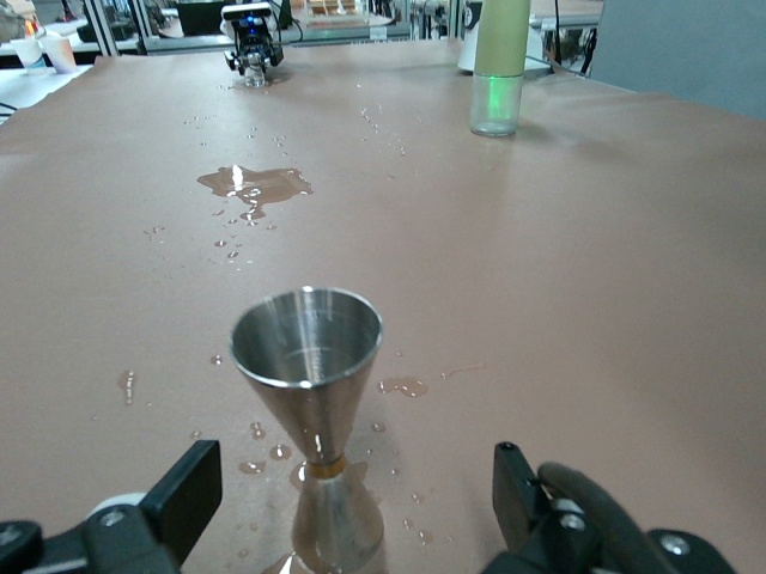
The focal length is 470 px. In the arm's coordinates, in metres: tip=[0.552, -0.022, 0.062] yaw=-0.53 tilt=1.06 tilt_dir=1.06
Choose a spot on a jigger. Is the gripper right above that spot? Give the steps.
Jigger: pixel (304, 346)
Going straight down, the gripper lands at: (357, 467)
Gap right in the picture: about -0.017 m
Gap up in the picture: about 0.025 m
Picture right, in the arm's axes = (cos(yaw), sin(yaw)) = (cos(-0.53), sin(-0.53)) = (0.863, -0.506)
Picture up, in the arm's axes = (-sin(yaw), cos(yaw)) = (0.506, 0.863)
Move = gap right * picture right + gap up * picture up = -0.017 * (0.863, -0.506) + 0.025 * (0.506, 0.863) = (-0.002, 0.030) m
Target = tip + move = (0.552, -0.022) + (-0.002, 0.030) = (0.550, 0.008) m
Distance to move = sqrt((-0.002)^2 + 0.030^2) = 0.030 m
Lined up (within 0.02 m)? 0.030 >= 0.02, so no
